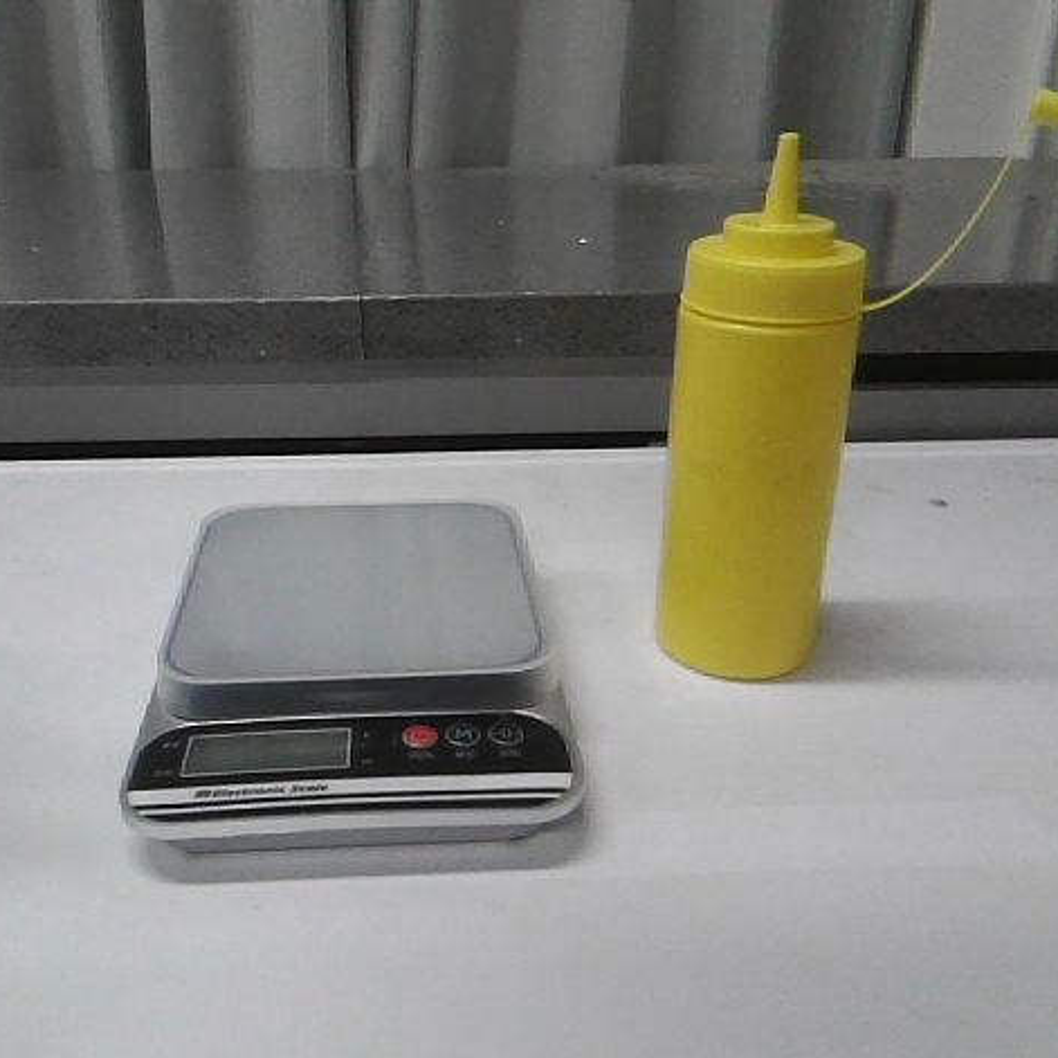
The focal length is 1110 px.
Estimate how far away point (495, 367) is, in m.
0.66
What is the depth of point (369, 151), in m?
1.20
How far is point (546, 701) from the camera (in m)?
0.38
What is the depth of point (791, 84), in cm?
121.7
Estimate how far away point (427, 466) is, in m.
0.64
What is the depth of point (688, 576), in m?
0.43
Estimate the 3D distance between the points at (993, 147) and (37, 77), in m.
1.05
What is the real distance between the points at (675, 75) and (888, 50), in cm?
22.4
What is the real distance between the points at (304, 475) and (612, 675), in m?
0.26
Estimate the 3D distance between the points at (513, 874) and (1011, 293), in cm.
48.5
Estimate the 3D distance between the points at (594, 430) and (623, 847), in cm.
36.9
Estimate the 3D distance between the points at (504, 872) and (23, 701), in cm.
20.4
